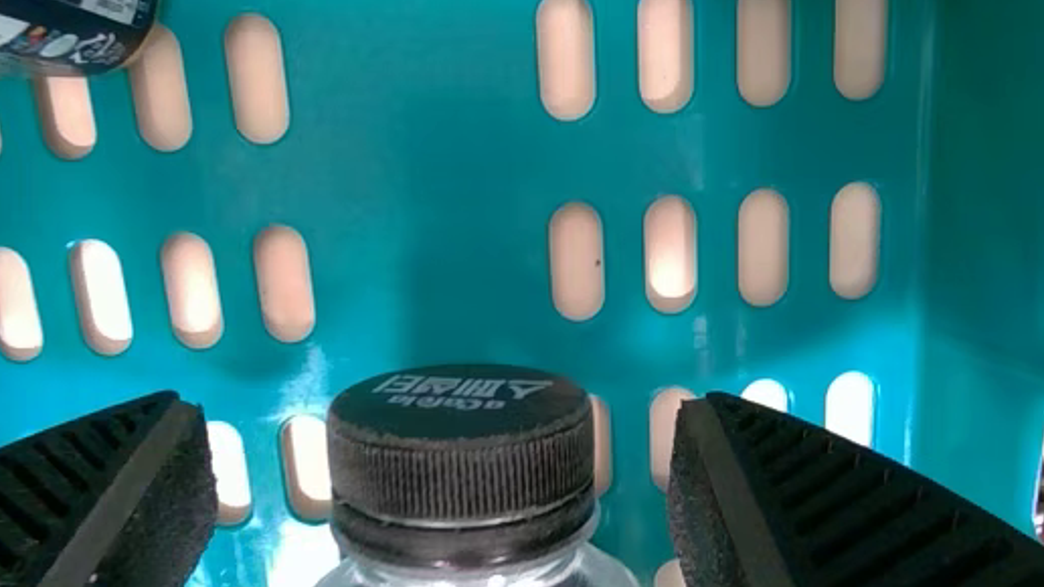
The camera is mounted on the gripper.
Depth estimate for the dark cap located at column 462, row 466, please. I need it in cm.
10.1 cm

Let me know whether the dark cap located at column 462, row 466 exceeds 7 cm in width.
nope

